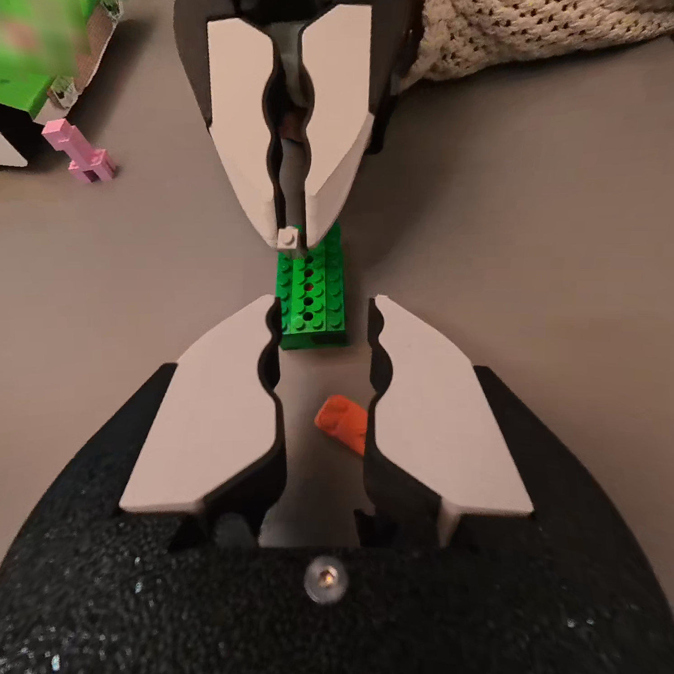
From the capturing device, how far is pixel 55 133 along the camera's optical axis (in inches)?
8.62

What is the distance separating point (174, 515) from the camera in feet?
0.200

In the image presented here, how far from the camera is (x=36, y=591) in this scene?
0.051 meters

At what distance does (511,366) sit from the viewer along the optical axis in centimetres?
15.9

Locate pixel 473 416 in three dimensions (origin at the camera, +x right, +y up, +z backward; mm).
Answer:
(29, -17, -81)

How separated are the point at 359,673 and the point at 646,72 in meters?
0.336

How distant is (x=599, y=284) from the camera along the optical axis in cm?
17.1

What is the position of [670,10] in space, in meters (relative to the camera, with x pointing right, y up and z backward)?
(0.205, 0.203, -0.228)

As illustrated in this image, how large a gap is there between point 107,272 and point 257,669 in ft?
0.741

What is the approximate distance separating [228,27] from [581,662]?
0.653 feet

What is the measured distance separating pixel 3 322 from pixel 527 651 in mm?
271

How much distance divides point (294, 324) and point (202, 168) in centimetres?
15.8

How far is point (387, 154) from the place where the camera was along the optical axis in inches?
8.95

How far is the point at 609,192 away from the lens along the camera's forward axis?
19.4 cm

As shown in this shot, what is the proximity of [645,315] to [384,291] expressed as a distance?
0.111 meters

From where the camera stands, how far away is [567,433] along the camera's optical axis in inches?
5.72

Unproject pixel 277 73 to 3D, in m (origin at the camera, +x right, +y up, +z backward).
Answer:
(-0.024, 0.105, -0.140)

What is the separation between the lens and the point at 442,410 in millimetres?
82
